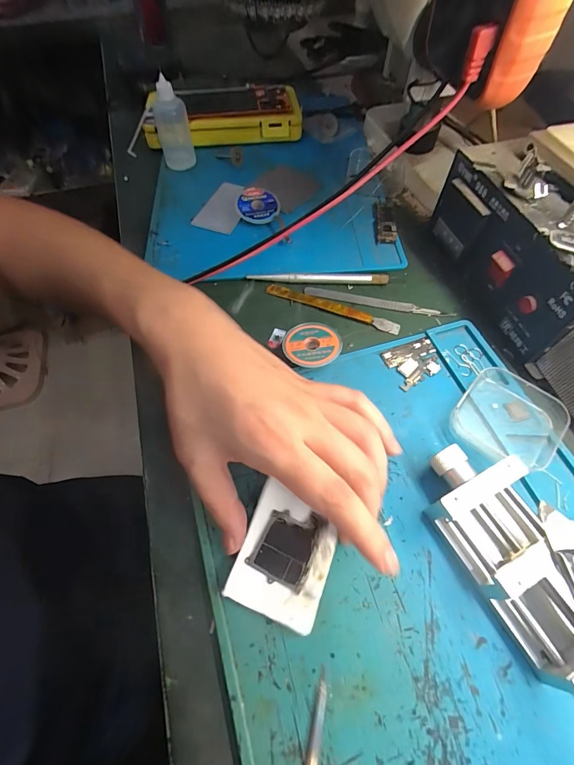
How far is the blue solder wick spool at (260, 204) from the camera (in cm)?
36.3
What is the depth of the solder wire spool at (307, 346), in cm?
28.1
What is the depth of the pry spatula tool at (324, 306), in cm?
30.7
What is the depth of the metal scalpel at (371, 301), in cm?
31.2
